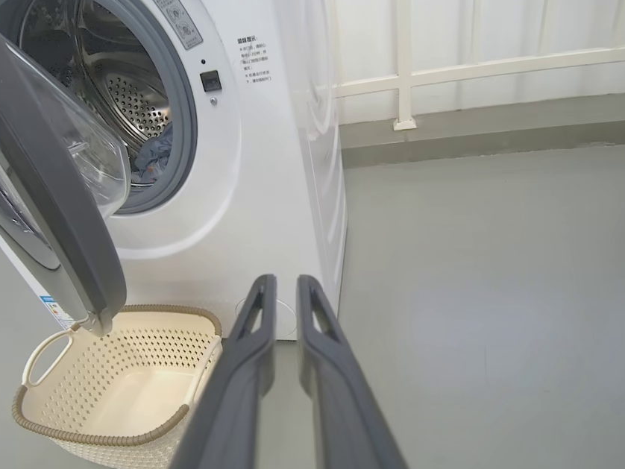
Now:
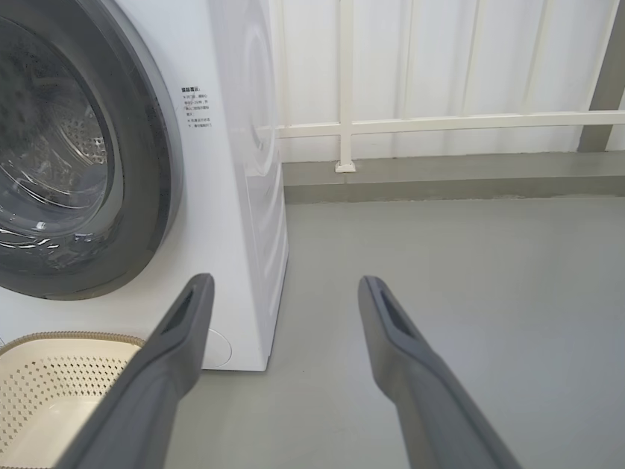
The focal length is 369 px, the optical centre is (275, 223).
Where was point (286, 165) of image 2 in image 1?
[341, 127]
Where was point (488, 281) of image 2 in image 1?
[579, 240]
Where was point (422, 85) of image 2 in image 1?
[491, 24]
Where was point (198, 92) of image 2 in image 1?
[255, 41]
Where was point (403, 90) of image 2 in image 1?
[469, 32]
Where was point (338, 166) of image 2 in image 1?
[396, 124]
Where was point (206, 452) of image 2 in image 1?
[280, 423]
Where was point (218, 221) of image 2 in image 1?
[281, 187]
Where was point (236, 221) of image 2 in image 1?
[301, 186]
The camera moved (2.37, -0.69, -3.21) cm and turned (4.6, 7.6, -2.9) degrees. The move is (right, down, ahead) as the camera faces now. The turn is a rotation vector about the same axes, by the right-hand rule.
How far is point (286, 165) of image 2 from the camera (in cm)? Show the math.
Match in image 1: (341, 127)
Lens distortion: small
Without the rotation = (341, 127) rotated by (-4.6, -7.6, 2.9) degrees = (295, 161)
Disparity in x = 295 - 286 = 9 px, too small to triangulate
Depth by eye ≈ 133.3 cm
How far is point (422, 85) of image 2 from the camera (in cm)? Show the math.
Match in image 1: (491, 24)
Lens distortion: small
Without the rotation = (491, 24) rotated by (-4.6, -7.6, 2.9) degrees = (431, 81)
Disparity in x = 431 - 422 = 9 px, too small to triangulate
Depth by eye ≈ 117.4 cm
